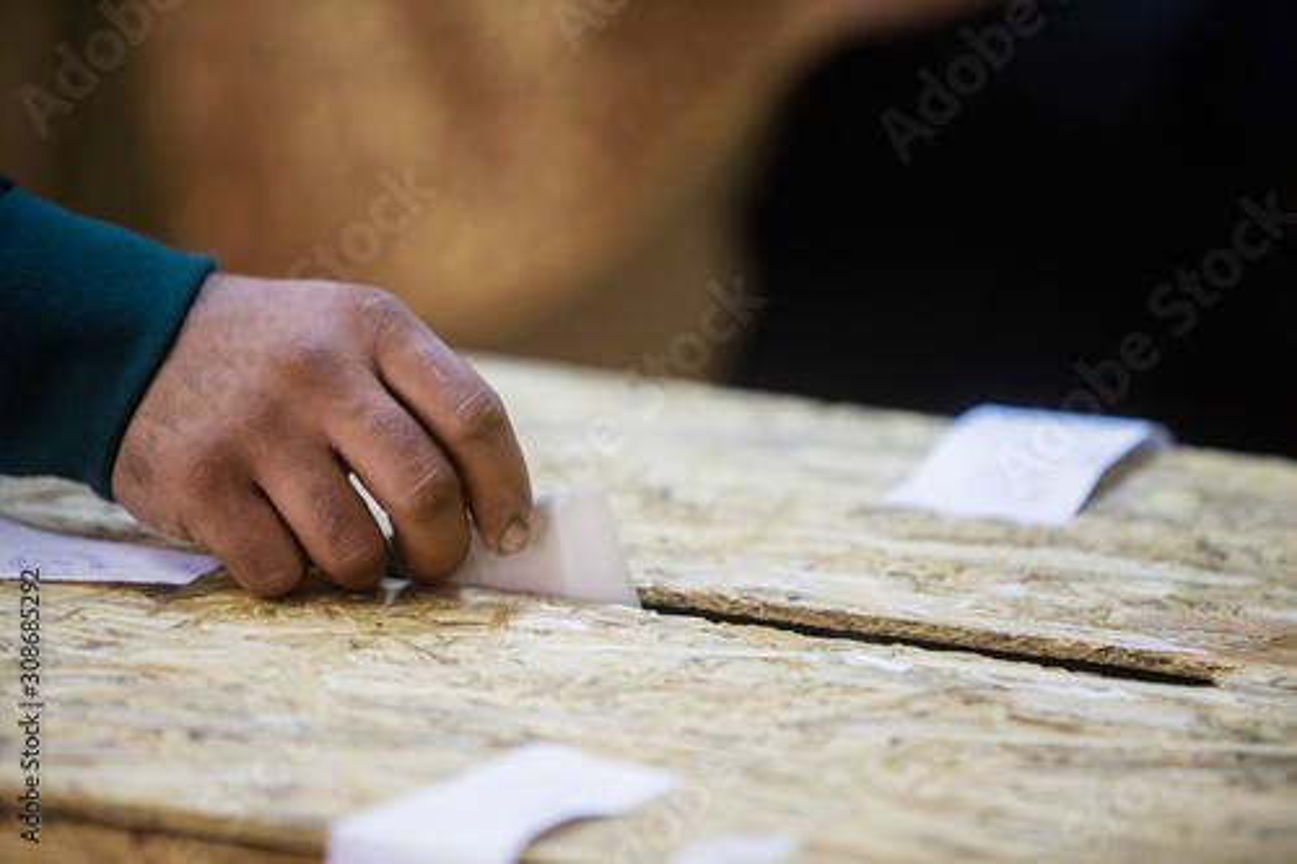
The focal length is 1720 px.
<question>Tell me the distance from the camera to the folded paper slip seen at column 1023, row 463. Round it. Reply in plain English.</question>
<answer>The distance from the camera to the folded paper slip seen at column 1023, row 463 is 50 cm.</answer>
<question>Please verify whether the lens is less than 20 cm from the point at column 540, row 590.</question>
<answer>Nope</answer>
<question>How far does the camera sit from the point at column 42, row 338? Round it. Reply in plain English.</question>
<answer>The camera depth at the point at column 42, row 338 is 38 cm.</answer>
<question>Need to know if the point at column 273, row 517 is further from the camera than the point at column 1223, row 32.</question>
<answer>Nope</answer>
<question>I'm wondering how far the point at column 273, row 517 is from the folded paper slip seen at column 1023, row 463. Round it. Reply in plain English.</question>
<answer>Taking depth into account, the folded paper slip seen at column 1023, row 463 and the point at column 273, row 517 are 23 cm apart.</answer>
